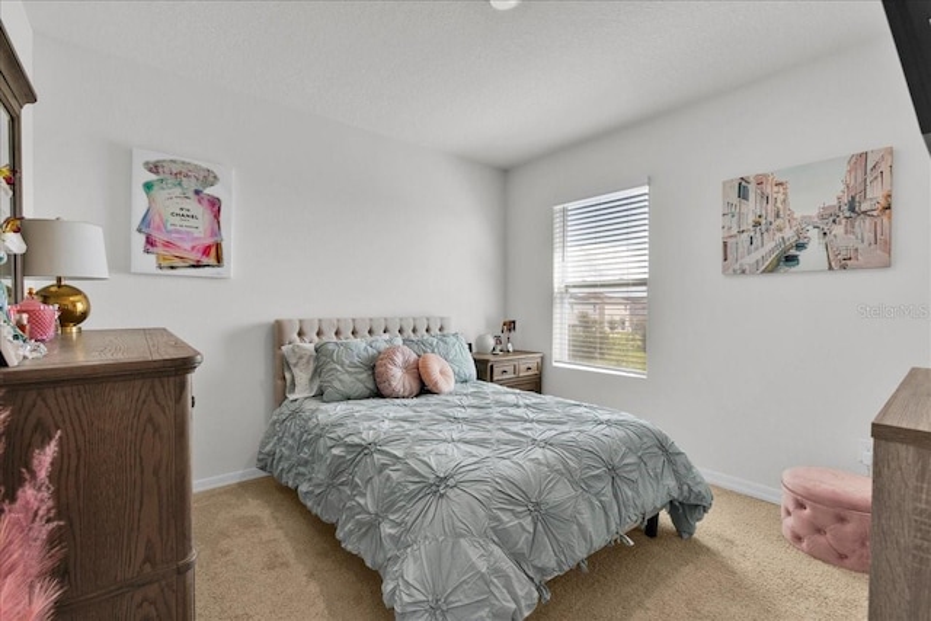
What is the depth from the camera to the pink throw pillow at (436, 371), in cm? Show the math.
Edges: (436, 354), (436, 394)
Physical span across the line of sight ≈ 26.8 cm
Span in the image = 394 − 354 = 40 px
Focal length ≈ 450 px
Distance = focal length × physical span / span in the image = 450 × 26.8 / 40 = 301.5 cm
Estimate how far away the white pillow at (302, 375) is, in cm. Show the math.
Edges: (297, 342), (303, 398)
Physical span across the line of sight ≈ 38.0 cm
Span in the image = √((303 − 297)² + (398 − 342)²) = 56 px
Distance = focal length × physical span / span in the image = 450 × 38.0 / 56 = 305.4 cm
